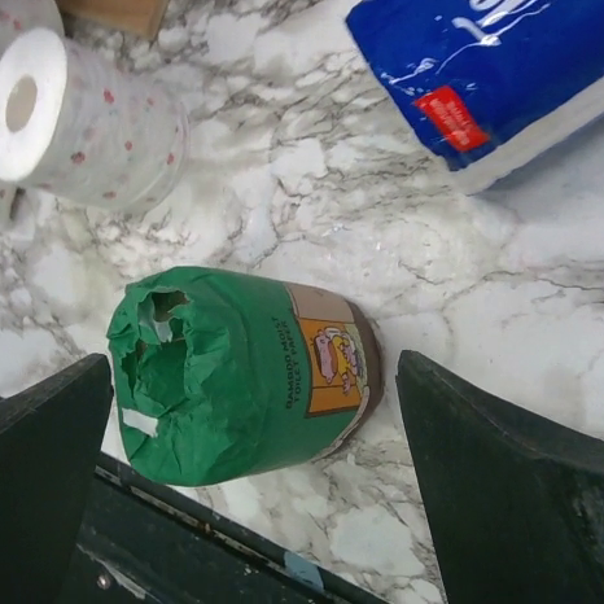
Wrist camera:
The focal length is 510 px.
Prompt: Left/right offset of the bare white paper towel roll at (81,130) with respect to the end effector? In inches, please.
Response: left 4.8 inches

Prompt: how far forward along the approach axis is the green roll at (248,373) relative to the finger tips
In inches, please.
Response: around 1.1 inches

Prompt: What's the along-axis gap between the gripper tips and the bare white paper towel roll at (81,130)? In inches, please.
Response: around 8.8 inches

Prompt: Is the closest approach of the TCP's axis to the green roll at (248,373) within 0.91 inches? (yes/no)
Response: no

